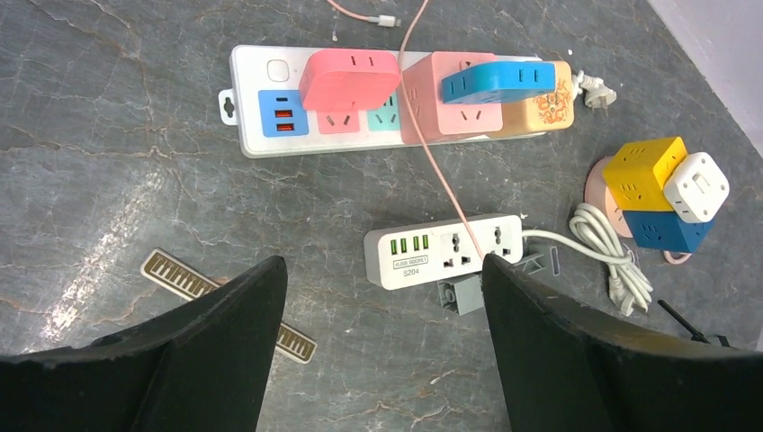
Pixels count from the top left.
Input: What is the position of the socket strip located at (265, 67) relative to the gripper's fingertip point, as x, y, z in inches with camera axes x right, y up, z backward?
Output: (-3.4, 5.0, -5.2)
